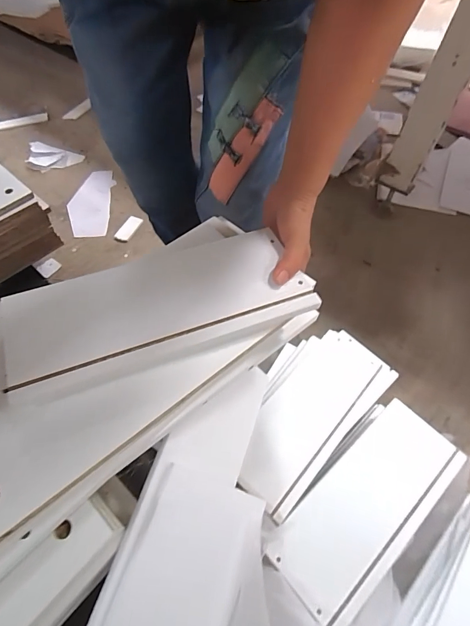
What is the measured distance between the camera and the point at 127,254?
3.059 feet

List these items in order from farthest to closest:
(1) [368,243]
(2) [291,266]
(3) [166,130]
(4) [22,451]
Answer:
(1) [368,243], (3) [166,130], (2) [291,266], (4) [22,451]

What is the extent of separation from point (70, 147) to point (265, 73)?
3.380 ft

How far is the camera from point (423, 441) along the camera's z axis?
593 mm

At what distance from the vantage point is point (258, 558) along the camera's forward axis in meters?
0.459

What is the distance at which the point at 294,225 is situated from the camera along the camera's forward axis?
0.406m

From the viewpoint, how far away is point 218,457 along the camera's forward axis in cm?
46.7

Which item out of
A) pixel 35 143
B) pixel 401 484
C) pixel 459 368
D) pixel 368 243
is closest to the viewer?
pixel 401 484

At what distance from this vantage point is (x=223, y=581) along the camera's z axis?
1.441 feet

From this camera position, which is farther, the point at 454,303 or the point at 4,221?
the point at 454,303

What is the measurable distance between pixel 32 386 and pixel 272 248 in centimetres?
27.7

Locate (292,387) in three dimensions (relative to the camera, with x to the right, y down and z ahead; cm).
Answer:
(9.0, 11.7, 61.7)

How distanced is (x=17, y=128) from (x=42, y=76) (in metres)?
0.348

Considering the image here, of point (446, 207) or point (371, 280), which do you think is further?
point (446, 207)

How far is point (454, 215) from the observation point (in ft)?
3.502

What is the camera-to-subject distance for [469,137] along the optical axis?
1.274 metres

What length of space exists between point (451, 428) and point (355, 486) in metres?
0.302

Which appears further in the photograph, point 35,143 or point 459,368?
point 35,143

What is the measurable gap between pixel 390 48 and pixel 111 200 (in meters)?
0.893

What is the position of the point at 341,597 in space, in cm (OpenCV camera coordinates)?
(12.3, 33.7, 47.8)

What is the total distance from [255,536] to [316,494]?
0.113 m

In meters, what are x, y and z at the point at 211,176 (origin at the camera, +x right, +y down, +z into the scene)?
(-0.033, -0.187, 0.485)

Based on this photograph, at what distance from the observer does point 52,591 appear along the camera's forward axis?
30.3cm
